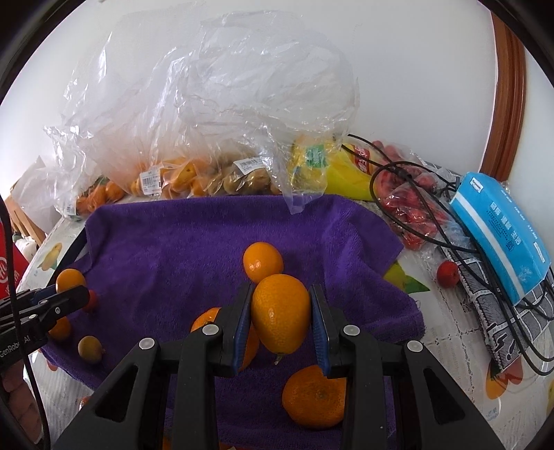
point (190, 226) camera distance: 0.228 m.
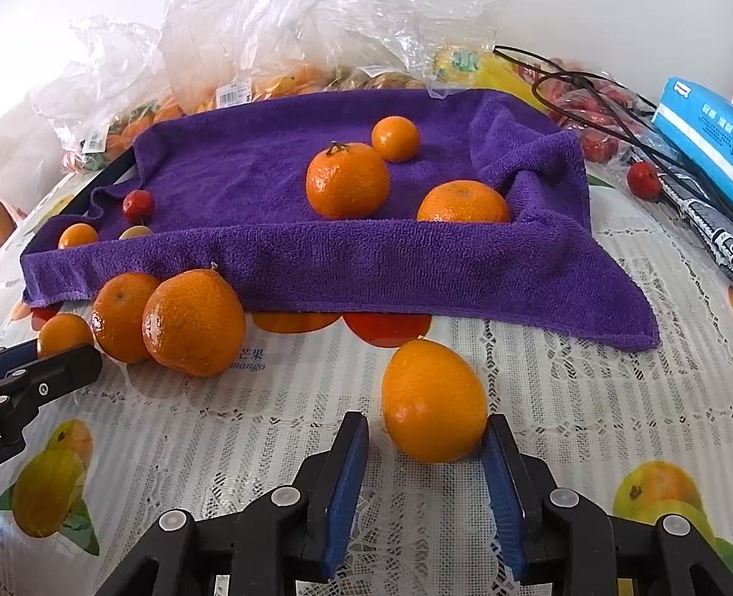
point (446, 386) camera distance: 0.105 m.
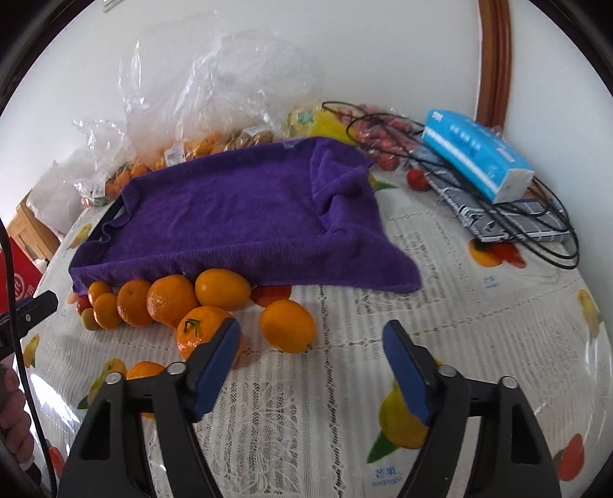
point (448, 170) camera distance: 0.257 m.
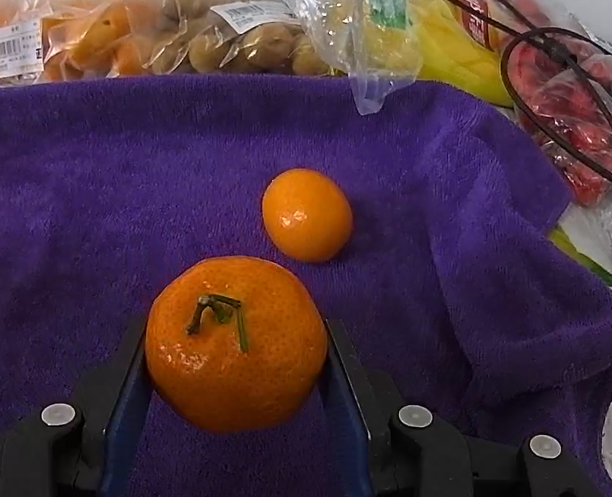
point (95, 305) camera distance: 0.152 m.
